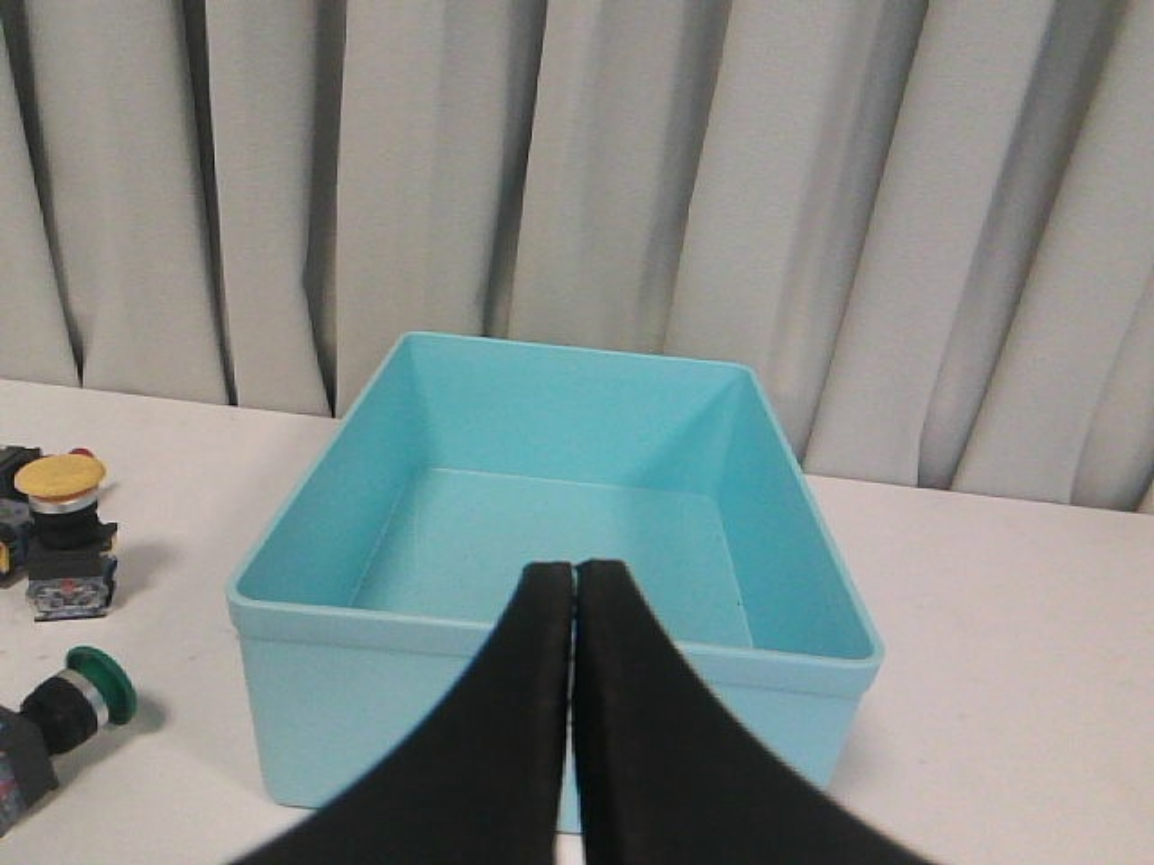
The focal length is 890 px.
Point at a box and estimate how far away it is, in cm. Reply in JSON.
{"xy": [361, 705], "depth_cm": 34.7}
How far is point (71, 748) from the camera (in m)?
0.372
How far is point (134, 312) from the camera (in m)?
0.653
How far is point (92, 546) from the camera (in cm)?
45.7
